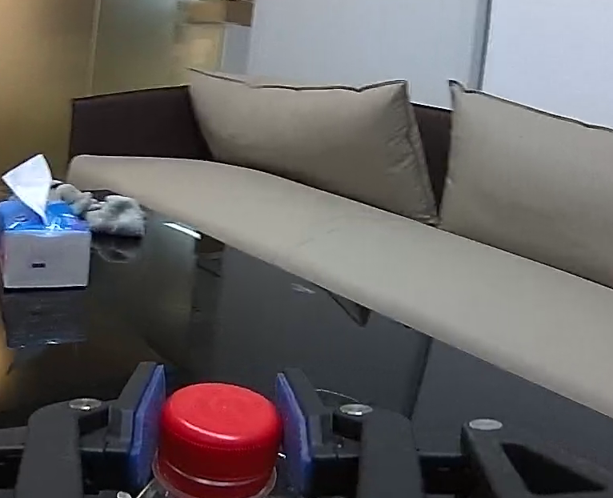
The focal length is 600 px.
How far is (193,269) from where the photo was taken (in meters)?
0.830

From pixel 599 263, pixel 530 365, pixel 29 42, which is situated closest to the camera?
pixel 530 365

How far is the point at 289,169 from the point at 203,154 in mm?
472

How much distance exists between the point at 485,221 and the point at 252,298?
2.902 ft

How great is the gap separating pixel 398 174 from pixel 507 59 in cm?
56.2

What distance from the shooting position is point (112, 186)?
5.270 feet

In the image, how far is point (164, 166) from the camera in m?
1.778

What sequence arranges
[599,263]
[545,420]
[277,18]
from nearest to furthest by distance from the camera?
[545,420], [599,263], [277,18]

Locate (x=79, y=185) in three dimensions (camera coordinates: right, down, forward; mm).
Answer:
(-693, -197, 1731)

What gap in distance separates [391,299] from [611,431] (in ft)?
1.572

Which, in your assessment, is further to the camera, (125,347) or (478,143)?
(478,143)

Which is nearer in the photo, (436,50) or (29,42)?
(436,50)

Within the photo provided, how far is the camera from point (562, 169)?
1.305 metres

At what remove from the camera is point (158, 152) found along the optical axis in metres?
2.038

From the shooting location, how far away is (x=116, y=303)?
0.675 m

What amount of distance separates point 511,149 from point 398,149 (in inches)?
12.34

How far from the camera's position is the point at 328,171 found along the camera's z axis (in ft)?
5.564

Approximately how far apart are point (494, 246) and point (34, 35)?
8.795 feet

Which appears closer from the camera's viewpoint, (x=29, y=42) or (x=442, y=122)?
(x=442, y=122)

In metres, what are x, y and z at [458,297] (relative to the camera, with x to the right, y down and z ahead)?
(0.270, 0.084, 1.025)

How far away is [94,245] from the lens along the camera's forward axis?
86.5 centimetres

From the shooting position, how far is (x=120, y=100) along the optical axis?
1.931 metres

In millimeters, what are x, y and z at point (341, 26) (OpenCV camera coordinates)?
(145, -823, 2115)
